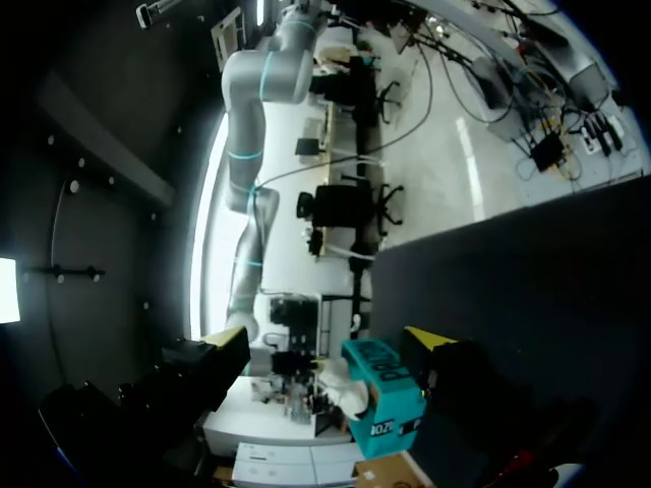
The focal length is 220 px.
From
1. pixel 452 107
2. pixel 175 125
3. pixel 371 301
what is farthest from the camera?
pixel 175 125

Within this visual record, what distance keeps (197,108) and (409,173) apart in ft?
11.935

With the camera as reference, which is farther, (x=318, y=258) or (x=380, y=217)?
(x=318, y=258)

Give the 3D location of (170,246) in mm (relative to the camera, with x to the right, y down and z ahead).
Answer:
(-2389, -58, 2638)

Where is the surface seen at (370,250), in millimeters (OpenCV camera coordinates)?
(606, 4, 2972)

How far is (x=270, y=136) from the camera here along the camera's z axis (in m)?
3.312

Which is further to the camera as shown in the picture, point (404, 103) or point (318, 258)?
point (318, 258)

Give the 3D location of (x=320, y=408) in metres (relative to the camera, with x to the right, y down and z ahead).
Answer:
(-0.089, 2.146, 2.346)

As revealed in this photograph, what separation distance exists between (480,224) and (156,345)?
3.822 metres

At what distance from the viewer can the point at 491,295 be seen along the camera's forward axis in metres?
0.322

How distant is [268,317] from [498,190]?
3.076 meters

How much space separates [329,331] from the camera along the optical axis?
10.464 ft

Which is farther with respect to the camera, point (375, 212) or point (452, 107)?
point (375, 212)

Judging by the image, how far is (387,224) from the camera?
8.310ft

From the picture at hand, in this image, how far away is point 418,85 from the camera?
1.661m

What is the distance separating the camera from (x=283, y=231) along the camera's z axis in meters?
3.188

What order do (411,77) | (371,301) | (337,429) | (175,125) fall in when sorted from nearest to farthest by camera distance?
(371,301) < (411,77) < (175,125) < (337,429)

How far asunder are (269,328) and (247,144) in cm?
295.2

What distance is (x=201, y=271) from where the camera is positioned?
2959 millimetres

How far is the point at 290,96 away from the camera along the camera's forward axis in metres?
0.334

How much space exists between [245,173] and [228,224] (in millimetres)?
2935

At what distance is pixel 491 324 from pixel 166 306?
3683 millimetres

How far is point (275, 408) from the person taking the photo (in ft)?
9.561
